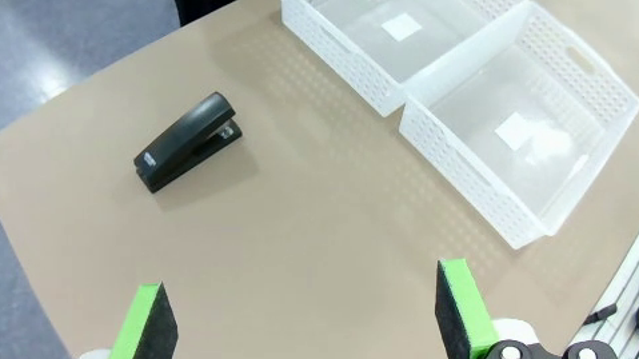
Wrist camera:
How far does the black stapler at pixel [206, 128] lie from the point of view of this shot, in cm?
about 47.8 centimetres

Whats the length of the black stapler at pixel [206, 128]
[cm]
about 11.4 centimetres

